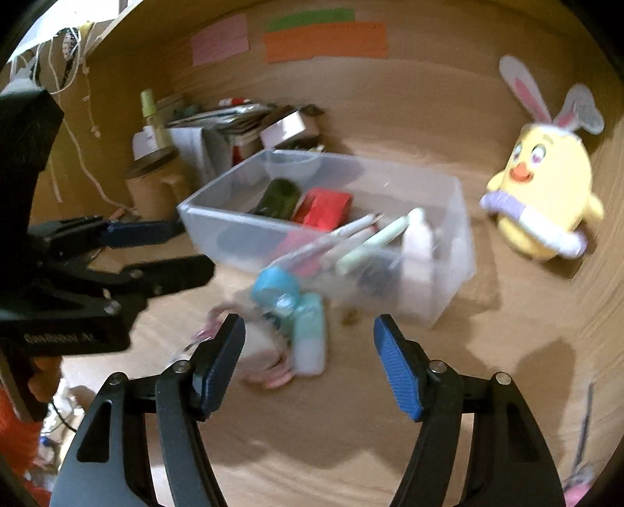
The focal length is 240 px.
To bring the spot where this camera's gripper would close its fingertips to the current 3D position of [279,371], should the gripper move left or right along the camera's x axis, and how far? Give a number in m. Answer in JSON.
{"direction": "left", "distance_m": 0.021}

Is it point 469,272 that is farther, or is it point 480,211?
point 480,211

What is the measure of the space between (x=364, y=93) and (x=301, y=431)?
0.40m

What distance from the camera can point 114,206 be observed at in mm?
341

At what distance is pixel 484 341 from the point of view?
0.15 meters

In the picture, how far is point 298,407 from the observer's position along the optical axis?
0.14 metres

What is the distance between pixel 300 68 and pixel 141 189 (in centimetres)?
29.0

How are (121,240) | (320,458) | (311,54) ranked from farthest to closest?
(311,54) > (121,240) > (320,458)

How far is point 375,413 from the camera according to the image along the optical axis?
129 millimetres

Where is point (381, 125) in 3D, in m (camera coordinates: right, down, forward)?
(0.111, -0.200, 0.309)

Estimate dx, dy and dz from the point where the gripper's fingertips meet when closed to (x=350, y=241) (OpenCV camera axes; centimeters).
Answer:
(2.6, -4.7, 2.1)

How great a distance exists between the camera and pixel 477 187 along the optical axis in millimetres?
295

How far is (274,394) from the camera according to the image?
0.476 feet

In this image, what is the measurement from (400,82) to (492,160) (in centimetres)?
17.7

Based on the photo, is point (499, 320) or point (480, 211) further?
point (480, 211)

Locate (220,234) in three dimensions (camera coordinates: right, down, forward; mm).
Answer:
(-78, -21, 204)

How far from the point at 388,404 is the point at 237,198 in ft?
0.85

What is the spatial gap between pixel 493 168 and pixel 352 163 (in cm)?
23.0

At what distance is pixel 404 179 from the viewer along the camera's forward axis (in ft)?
0.81

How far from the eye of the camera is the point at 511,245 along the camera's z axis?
220mm

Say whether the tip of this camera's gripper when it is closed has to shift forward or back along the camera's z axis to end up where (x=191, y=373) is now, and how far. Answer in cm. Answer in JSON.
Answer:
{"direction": "back", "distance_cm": 6.2}

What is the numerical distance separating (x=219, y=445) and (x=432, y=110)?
434mm

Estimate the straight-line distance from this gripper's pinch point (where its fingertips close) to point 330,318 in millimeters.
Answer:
64

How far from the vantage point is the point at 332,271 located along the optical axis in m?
0.17

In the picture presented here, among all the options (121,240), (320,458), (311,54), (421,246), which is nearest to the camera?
(320,458)

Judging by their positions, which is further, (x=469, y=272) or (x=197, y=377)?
(x=469, y=272)

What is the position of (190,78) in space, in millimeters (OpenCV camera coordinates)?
(-235, -362, 339)
